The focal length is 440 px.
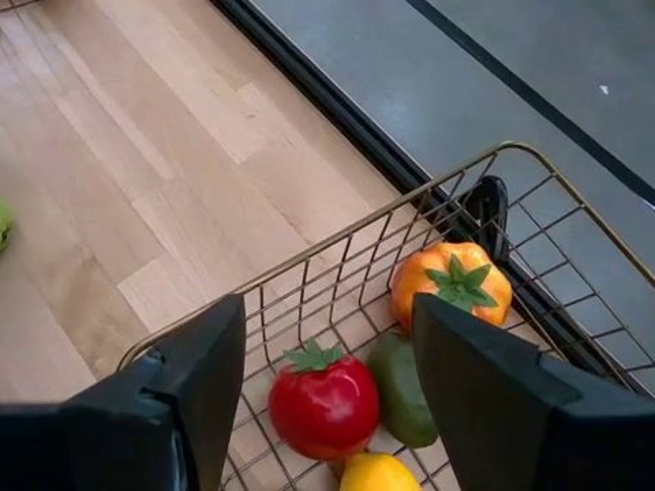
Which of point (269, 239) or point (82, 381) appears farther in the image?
point (269, 239)

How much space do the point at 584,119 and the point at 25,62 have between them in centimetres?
173.4

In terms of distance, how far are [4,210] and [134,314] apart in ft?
0.42

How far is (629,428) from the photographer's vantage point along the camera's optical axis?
0.163 ft

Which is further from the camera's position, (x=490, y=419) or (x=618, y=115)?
(x=618, y=115)

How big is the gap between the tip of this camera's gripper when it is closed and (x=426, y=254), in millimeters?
237

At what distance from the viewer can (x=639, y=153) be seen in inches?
63.71

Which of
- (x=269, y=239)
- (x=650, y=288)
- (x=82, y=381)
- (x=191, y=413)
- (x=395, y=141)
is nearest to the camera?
(x=191, y=413)

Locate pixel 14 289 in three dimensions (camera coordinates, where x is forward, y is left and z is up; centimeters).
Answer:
(31.4, 23.7, -3.4)

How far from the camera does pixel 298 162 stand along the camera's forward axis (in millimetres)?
404

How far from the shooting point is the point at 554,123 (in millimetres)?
1603

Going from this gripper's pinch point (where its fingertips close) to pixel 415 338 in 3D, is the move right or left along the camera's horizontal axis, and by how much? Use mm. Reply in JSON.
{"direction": "right", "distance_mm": 20}

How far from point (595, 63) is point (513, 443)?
2072mm

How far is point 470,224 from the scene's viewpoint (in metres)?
0.39

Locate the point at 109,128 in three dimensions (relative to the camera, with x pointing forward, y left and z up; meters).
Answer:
(0.381, 0.195, 0.104)

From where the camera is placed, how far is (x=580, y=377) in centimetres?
6.9

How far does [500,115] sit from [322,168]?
136.0 cm

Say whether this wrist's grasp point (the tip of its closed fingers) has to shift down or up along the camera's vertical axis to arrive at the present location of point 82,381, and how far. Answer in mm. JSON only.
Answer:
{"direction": "down", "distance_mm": 78}

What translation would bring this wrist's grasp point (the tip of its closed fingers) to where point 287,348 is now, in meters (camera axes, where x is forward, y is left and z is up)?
(0.231, 0.032, -0.060)

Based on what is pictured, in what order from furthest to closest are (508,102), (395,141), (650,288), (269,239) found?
(508,102) > (650,288) > (395,141) > (269,239)

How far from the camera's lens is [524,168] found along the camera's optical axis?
1493mm

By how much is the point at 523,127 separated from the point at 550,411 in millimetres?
1688

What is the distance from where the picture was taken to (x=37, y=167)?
35.4 centimetres

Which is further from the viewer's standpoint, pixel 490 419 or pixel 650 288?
pixel 650 288

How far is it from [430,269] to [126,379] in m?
0.28

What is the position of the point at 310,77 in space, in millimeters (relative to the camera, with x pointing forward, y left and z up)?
(425, 17, 161)

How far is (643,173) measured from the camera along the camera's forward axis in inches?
62.44
